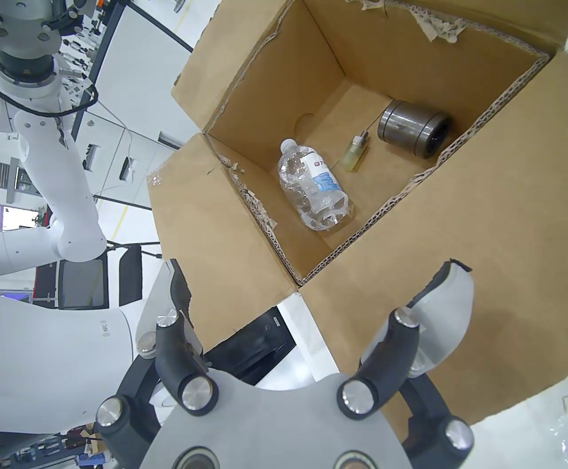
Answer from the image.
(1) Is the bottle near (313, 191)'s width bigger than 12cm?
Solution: no
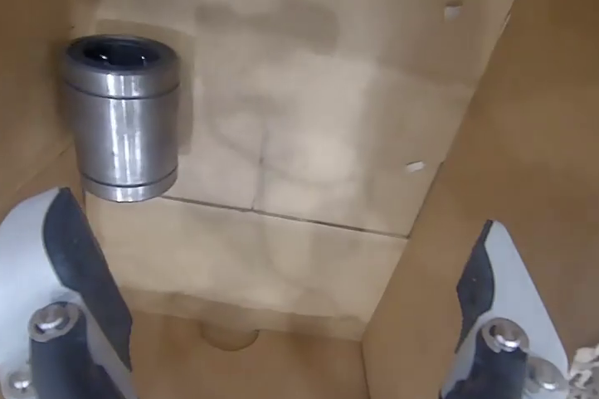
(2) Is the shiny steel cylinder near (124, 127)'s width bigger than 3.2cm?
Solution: yes
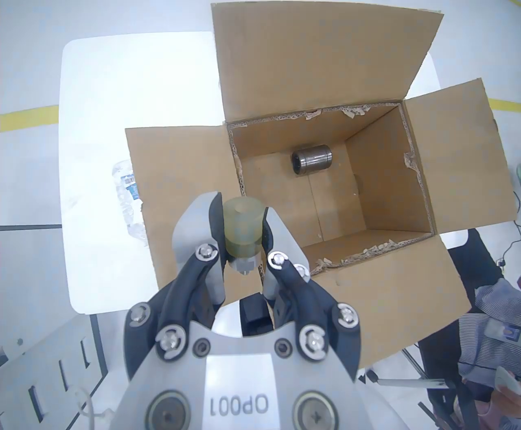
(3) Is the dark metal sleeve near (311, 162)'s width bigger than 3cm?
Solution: yes
